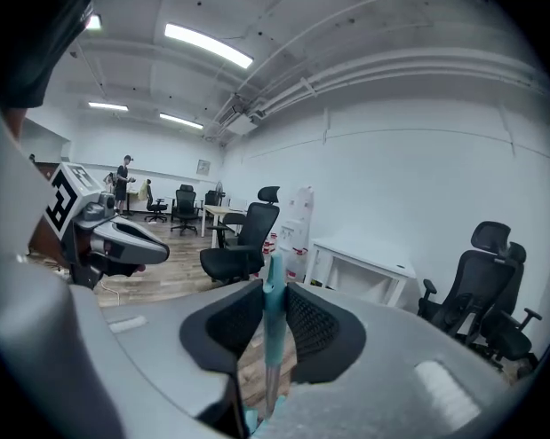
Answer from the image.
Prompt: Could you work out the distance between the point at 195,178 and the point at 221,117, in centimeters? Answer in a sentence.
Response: The direct distance between the point at 195,178 and the point at 221,117 works out to 241.5 cm.

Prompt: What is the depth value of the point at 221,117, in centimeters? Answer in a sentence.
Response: The z-distance from the camera to the point at 221,117 is 254.7 cm.

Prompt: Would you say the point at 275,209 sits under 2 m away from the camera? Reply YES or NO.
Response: YES

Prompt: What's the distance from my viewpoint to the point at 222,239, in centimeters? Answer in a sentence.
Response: The camera is separated from the point at 222,239 by 137.5 cm.

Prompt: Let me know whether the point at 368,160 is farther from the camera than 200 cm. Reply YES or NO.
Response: NO

